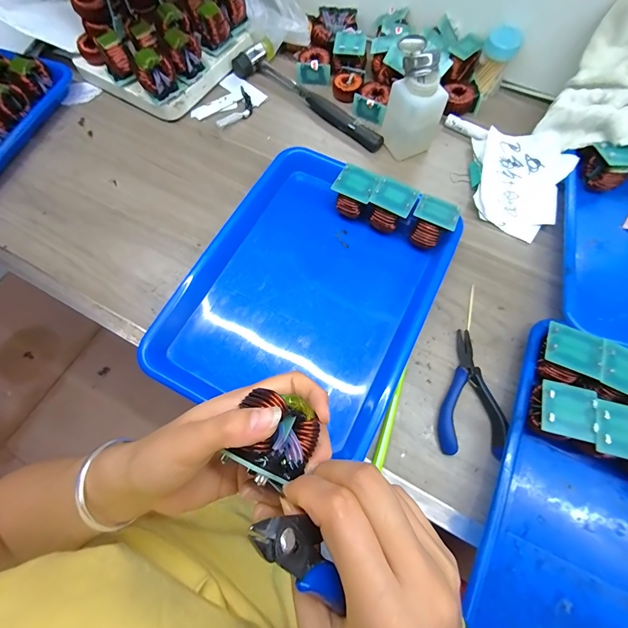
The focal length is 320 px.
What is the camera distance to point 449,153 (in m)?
0.456

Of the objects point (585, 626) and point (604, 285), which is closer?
point (585, 626)

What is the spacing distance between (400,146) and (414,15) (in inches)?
9.03

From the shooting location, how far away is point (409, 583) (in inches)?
4.49

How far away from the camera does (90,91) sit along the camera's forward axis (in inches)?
19.97

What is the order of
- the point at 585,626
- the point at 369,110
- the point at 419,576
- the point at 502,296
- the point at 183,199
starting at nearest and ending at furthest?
1. the point at 419,576
2. the point at 585,626
3. the point at 502,296
4. the point at 183,199
5. the point at 369,110

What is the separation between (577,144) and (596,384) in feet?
1.052

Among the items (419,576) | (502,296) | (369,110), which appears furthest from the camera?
(369,110)

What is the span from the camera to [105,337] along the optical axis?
113.6 cm

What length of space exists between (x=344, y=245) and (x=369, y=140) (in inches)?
6.76

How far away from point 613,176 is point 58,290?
0.691 metres

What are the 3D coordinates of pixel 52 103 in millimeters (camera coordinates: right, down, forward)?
(-393, -316, 480)

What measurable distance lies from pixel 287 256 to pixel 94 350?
106.3 cm

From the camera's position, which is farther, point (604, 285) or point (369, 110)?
point (369, 110)

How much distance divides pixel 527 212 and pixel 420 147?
163 millimetres

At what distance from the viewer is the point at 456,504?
0.982ft

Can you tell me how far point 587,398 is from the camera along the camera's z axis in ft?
0.937

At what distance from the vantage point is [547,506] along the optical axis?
0.963 ft

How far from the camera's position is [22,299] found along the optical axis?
1244mm

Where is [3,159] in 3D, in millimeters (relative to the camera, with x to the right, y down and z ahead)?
(-426, -212, 439)

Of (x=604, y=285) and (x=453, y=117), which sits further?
(x=453, y=117)

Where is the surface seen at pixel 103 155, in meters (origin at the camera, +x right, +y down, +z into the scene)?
(-0.296, -0.224, 0.451)

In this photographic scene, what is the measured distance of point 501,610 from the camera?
266 mm
